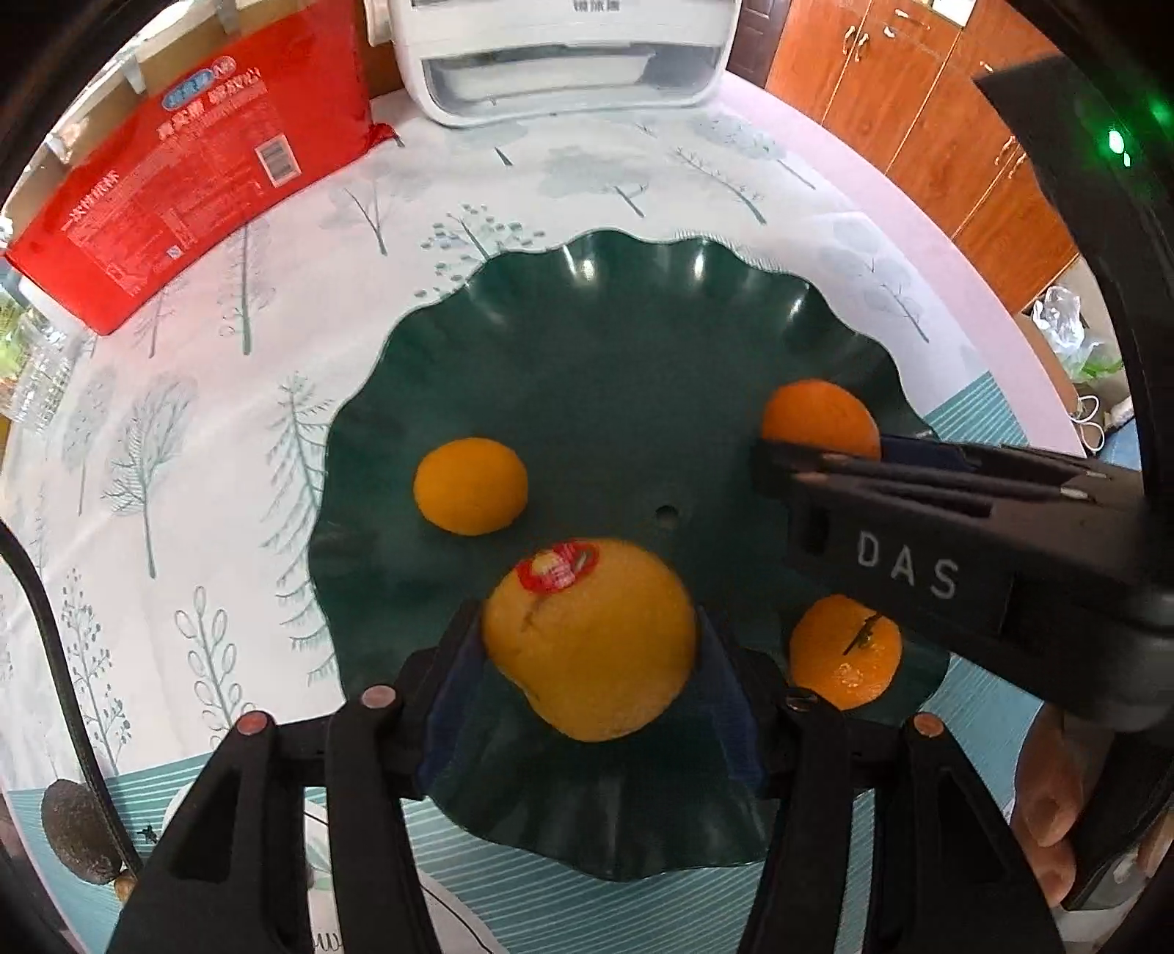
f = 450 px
Question: Before I pick it up, is the large yellow-orange fruit at (593, 627) wider than 3cm?
Answer: Yes

Question: What is the distance between the camera and the dark green scalloped plate at (625, 362)?
Answer: The depth is 17cm.

